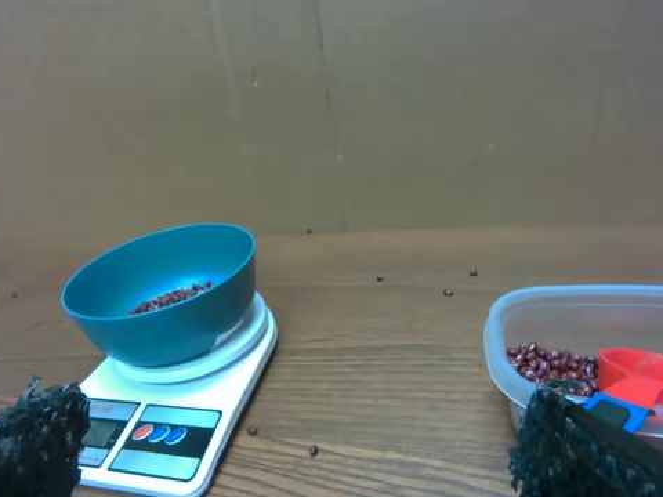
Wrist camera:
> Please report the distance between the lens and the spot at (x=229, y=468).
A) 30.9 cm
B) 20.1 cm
A
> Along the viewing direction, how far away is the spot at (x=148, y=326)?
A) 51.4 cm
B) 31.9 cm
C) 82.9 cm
B
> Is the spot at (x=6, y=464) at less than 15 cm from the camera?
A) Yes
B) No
A
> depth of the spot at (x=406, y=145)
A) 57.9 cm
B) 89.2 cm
A
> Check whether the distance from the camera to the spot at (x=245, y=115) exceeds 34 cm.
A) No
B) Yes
B
